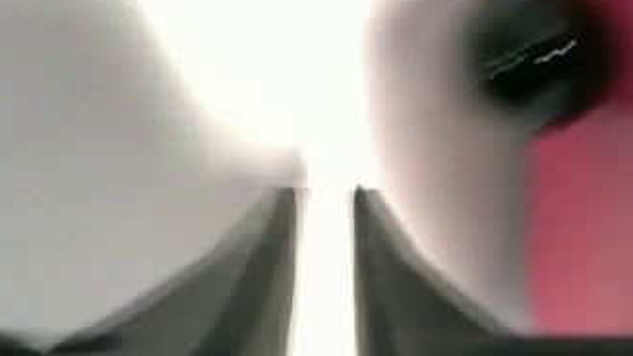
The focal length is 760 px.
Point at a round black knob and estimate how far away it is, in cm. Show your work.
Pixel: (537, 43)
Opposite edges: (465, 52), (608, 52)
Span in the image = 608 − 465 = 143 px
True span ≈ 2.5 cm
Depth = focal length × true span ÷ span in the image = 760 × 2.5 ÷ 143 = 13.3 cm
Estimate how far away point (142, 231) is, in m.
0.165
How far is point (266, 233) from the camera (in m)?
0.117
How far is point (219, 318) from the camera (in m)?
0.084
